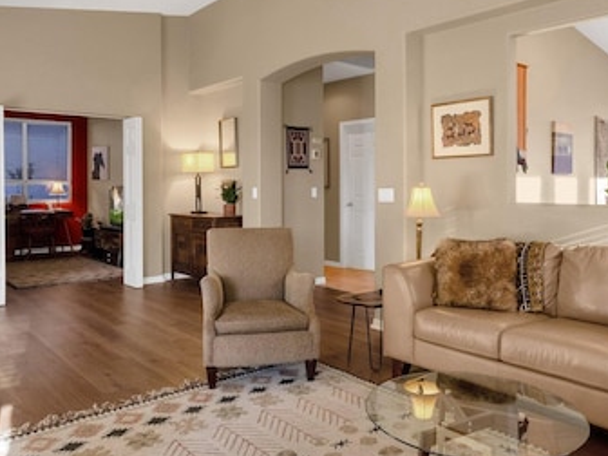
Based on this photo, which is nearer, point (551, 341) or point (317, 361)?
point (551, 341)

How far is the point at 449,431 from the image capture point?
2.22 m

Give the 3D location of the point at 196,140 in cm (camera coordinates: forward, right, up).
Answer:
(755, -139, 115)

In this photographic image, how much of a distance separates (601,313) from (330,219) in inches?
218

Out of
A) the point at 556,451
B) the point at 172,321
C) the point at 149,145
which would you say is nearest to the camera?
the point at 556,451

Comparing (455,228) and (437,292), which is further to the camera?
(455,228)

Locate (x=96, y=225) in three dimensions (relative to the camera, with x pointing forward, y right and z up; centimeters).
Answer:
(978, -341, 7)

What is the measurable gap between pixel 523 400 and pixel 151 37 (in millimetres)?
6195

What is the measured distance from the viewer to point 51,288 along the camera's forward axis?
7.06 meters

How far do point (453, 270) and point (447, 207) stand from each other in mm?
936

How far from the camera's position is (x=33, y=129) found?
1036 cm

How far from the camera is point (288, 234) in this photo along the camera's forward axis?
424cm

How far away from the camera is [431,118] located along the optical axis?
4631 mm

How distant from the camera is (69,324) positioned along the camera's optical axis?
5.34m

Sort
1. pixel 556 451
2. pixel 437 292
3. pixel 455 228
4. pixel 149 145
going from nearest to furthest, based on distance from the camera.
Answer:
pixel 556 451 → pixel 437 292 → pixel 455 228 → pixel 149 145

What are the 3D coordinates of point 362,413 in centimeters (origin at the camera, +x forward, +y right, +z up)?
(328, 32, -100)

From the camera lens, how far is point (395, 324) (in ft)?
12.5

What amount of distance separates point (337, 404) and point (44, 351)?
241 centimetres

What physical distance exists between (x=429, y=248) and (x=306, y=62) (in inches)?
89.8

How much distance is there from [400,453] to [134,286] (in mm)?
4985

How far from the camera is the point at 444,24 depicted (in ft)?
14.1

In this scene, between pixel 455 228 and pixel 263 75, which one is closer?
pixel 455 228

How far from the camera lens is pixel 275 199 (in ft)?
21.7
